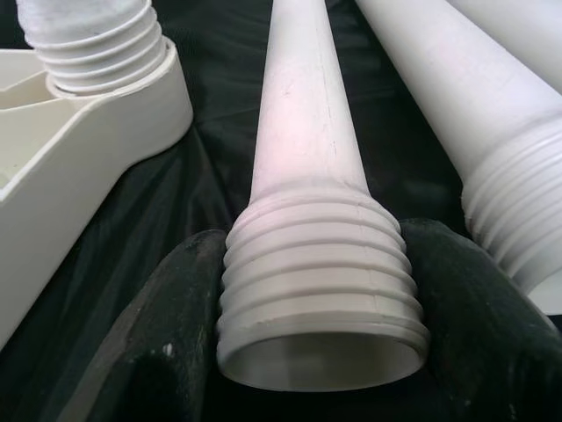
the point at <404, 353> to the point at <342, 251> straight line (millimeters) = 30
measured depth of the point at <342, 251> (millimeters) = 66
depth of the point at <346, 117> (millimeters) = 113
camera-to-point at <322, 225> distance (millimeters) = 69
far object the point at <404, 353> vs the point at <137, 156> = point at <137, 156>
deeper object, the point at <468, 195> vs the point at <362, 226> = point at <468, 195>
